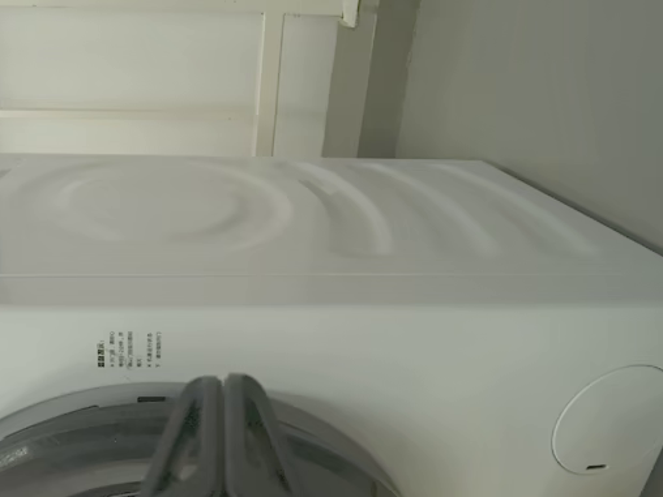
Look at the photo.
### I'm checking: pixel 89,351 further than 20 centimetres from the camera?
Yes

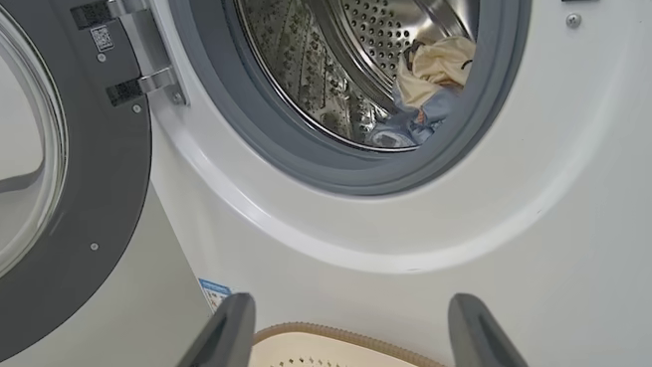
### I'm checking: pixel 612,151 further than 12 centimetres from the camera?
Yes

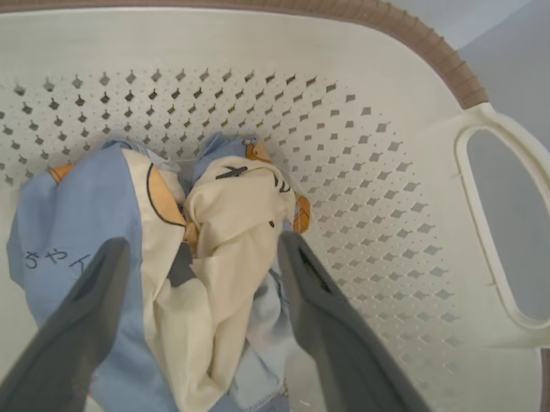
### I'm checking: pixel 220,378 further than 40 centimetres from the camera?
No

